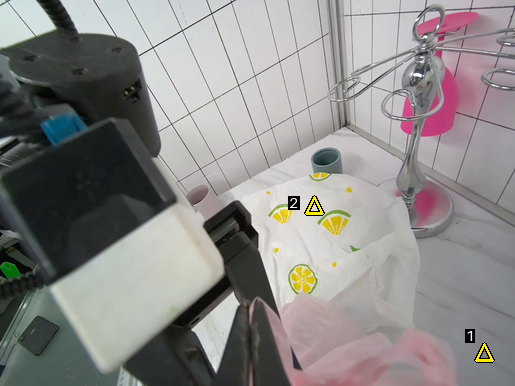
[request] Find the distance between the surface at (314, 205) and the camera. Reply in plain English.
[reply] The camera sees the surface at (314, 205) at a depth of 54.6 cm.
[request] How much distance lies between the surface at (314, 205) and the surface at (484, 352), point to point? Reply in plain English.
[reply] The distance separating the surface at (314, 205) and the surface at (484, 352) is roughly 34.2 cm.
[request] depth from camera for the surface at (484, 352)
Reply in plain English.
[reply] The picture puts the surface at (484, 352) at a depth of 31.5 cm.
